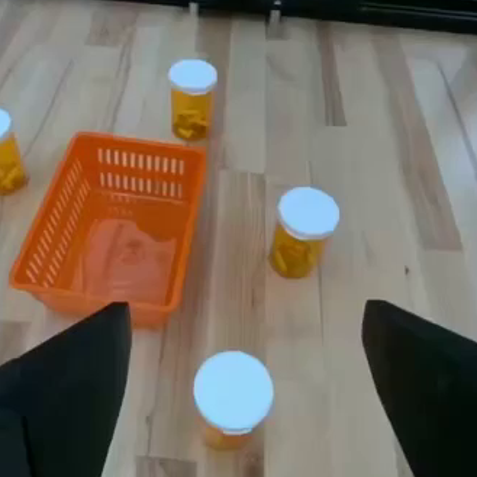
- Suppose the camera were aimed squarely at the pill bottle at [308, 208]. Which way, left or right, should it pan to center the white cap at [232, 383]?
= left
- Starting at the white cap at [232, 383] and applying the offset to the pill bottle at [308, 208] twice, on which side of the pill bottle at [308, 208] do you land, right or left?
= right
